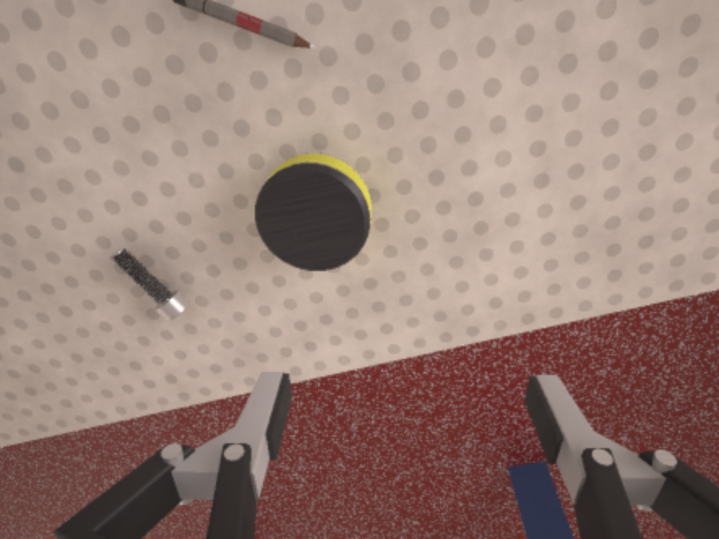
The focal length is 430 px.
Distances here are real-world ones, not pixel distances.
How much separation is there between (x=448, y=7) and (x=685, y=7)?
0.489 feet

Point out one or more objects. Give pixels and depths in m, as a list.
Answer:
- pencil [237, 18]: 0.282 m
- can [314, 213]: 0.315 m
- bolt [153, 286]: 0.373 m

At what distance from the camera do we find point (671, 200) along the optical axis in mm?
332

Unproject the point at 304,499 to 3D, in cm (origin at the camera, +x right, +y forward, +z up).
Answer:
(-26.8, 210.2, -112.7)

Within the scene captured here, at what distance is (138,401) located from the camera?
46.7cm

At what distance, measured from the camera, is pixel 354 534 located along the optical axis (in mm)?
2236

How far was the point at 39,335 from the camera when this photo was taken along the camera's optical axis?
428 millimetres

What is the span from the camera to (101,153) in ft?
1.108

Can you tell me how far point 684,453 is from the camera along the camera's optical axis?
183.1 cm

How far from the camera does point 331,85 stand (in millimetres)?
305

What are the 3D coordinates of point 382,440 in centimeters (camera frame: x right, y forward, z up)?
(10.0, 187.3, -75.2)

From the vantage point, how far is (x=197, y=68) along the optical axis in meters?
0.305

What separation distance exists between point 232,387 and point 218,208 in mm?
196
